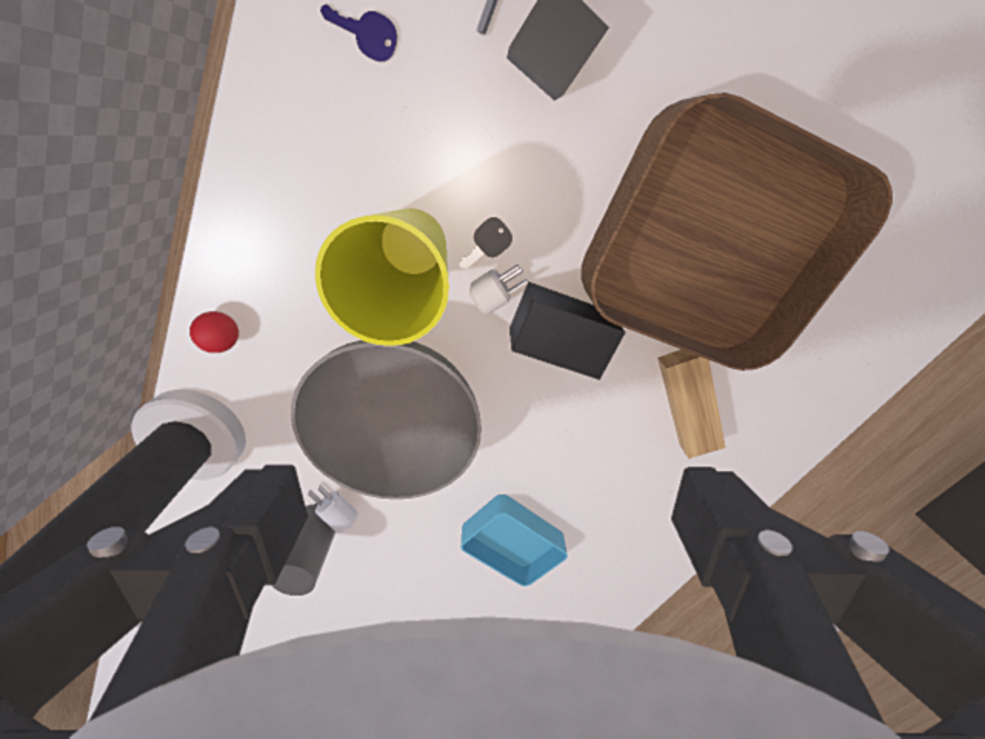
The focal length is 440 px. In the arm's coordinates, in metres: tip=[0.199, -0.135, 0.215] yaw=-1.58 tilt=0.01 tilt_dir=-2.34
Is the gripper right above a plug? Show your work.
Plug: at (494, 290)
Where the gripper would land: (489, 237)
Error right in the image ≈ 0.004 m
Error up in the image ≈ -0.032 m
Image right, in the arm's axes = (cos(yaw), sin(yaw)) = (cos(-1.58), sin(-1.58)) = (-0.009, -1.000)
Image up, in the arm's axes = (-sin(yaw), cos(yaw)) = (1.000, -0.009)
Move = error right × image right + error up × image up = 0.004 × (-0.009, -1.000) + (-0.032) × (1.000, -0.009) = (-0.032, -0.004) m
New position = tip + move = (0.199, -0.135) + (-0.032, -0.004) = (0.167, -0.139) m
Distance to move = √((-0.032)² + (-0.004)²) = 0.032 m
Lined up (within 0.02 m)? 0.032 ≥ 0.02, so no
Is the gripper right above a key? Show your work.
Key: at (488, 240)
Where the gripper would land: (489, 237)
Error right in the image ≈ -0.001 m
Error up in the image ≈ -0.002 m
Image right, in the arm's axes = (cos(yaw), sin(yaw)) = (cos(-1.58), sin(-1.58)) = (-0.009, -1.000)
Image up, in the arm's axes = (-sin(yaw), cos(yaw)) = (1.000, -0.009)
Move = error right × image right + error up × image up = -0.001 × (-0.009, -1.000) + (-0.002) × (1.000, -0.009) = (-0.002, 0.001) m
New position = tip + move = (0.199, -0.135) + (-0.002, 0.001) = (0.197, -0.134) m
Distance to move = √((-0.002)² + 0.001²) = 0.002 m
Lined up (within 0.02 m)? 0.002 < 0.02, so yes
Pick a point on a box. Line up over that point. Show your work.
Box: at (564, 331)
Where the gripper would land: (489, 237)
Error right in the image ≈ 0.054 m
Error up in the image ≈ -0.057 m
Image right, in the arm's axes = (cos(yaw), sin(yaw)) = (cos(-1.58), sin(-1.58)) = (-0.009, -1.000)
Image up, in the arm's axes = (-sin(yaw), cos(yaw)) = (1.000, -0.009)
Move = error right × image right + error up × image up = 0.054 × (-0.009, -1.000) + (-0.057) × (1.000, -0.009) = (-0.057, -0.053) m
New position = tip + move = (0.199, -0.135) + (-0.057, -0.053) = (0.142, -0.188) m
Distance to move = √((-0.057)² + (-0.053)²) = 0.078 m
Already lined up (within 0.02 m)? 0.078 ≥ 0.02, so no
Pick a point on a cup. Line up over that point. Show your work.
Cup: at (385, 276)
Where the gripper would land: (489, 237)
Error right in the image ≈ -0.075 m
Error up in the image ≈ -0.024 m
Image right, in the arm's axes = (cos(yaw), sin(yaw)) = (cos(-1.58), sin(-1.58)) = (-0.009, -1.000)
Image up, in the arm's axes = (-sin(yaw), cos(yaw)) = (1.000, -0.009)
Move = error right × image right + error up × image up = -0.075 × (-0.009, -1.000) + (-0.024) × (1.000, -0.009) = (-0.023, 0.075) m
New position = tip + move = (0.199, -0.135) + (-0.023, 0.075) = (0.176, -0.060) m
Distance to move = √((-0.023)² + 0.075²) = 0.078 m
Already lined up (within 0.02 m)? 0.078 ≥ 0.02, so no
